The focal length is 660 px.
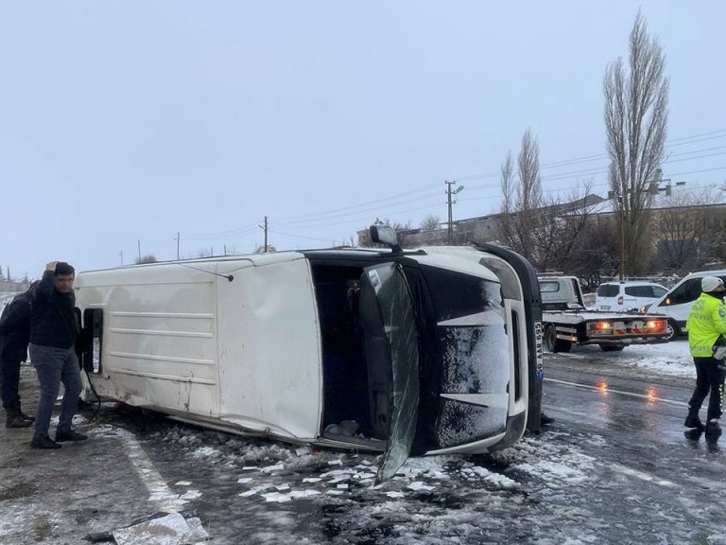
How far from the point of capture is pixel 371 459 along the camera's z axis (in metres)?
5.49

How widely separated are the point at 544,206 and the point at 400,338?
33.9 m

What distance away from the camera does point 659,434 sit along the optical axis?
6694mm

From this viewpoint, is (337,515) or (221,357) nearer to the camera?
(337,515)

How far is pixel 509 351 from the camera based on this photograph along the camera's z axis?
5.04m

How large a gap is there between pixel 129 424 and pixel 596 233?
33320 mm

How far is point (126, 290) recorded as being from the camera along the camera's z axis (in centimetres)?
712

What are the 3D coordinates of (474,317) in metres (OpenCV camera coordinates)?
(0.84, 0.34, 4.97)

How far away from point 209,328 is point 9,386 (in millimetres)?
2902

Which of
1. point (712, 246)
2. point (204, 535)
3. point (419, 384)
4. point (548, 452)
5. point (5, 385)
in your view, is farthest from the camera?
point (712, 246)

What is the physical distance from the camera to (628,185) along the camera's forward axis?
103 ft

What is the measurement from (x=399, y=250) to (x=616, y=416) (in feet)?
13.5

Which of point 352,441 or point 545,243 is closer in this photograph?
point 352,441

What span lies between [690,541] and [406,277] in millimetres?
2517

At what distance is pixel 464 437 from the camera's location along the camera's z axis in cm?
492

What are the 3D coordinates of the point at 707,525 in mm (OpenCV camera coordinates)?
(2154, 1581, 4043)

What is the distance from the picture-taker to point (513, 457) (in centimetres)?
553

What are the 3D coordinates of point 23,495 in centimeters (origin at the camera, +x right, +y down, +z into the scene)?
(-244, 160, 487)

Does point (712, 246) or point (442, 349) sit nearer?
point (442, 349)

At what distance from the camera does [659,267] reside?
4303 centimetres

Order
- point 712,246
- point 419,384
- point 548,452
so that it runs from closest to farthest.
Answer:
1. point 419,384
2. point 548,452
3. point 712,246

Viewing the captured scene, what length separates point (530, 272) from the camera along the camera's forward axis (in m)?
5.85

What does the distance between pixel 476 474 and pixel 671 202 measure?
5342 centimetres
